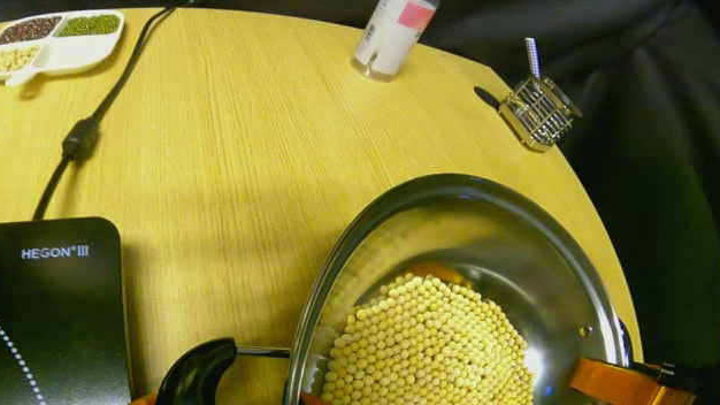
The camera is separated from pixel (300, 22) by 42.5 cm.
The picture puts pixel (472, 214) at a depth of 21.5 cm.
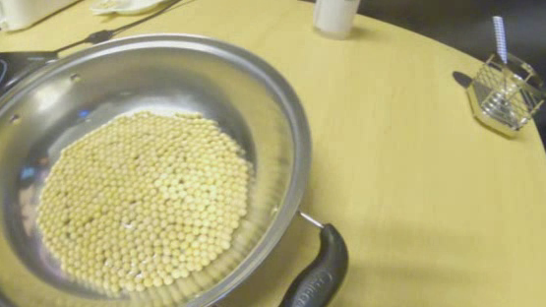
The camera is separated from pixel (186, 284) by 17.0 cm.
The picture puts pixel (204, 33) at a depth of 44.8 cm.
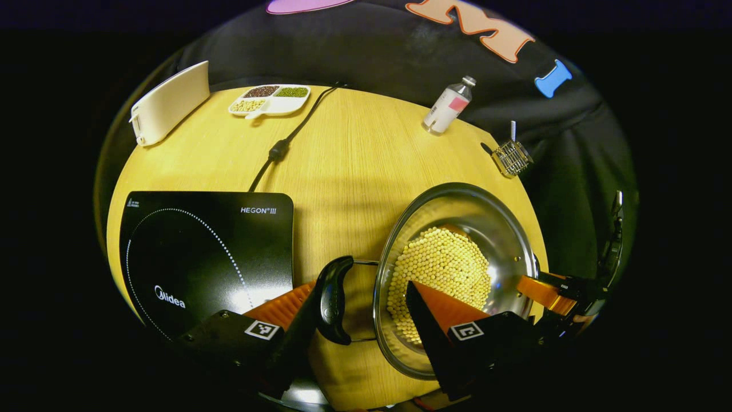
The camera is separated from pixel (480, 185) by 32.2 cm.
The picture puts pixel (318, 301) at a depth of 10.7 cm.
